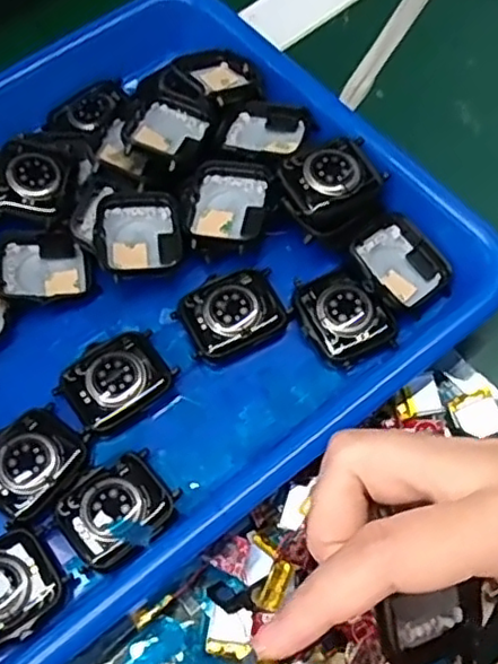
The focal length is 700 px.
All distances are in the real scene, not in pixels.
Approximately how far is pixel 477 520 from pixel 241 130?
0.242 m

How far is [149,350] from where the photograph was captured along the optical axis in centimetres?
30.5

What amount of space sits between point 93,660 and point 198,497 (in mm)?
73

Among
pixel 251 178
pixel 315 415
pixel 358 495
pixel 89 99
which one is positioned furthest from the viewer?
pixel 89 99

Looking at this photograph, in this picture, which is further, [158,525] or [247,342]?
[247,342]

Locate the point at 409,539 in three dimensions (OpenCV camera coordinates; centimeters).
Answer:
(4.0, 5.1, 17.2)

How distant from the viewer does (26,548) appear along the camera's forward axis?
0.267m

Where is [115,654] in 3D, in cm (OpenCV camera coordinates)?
(-5.3, 12.7, 26.9)

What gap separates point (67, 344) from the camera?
313mm

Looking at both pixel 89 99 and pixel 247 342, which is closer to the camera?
pixel 247 342

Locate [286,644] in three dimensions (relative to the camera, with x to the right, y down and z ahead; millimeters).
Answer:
(10, 81, 178)

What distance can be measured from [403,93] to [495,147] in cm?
5.9

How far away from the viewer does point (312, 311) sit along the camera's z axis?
31.0 cm

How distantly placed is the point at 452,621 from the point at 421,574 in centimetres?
5.0

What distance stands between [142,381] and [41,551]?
0.259ft

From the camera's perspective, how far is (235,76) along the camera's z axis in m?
0.370

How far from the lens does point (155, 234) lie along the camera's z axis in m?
0.325

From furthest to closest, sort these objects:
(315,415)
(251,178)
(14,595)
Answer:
(251,178)
(315,415)
(14,595)

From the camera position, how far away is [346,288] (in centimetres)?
31.3

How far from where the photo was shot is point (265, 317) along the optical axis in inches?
12.14

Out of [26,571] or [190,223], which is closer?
[26,571]

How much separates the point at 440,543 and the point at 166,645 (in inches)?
5.60

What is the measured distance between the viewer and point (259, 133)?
0.354 m
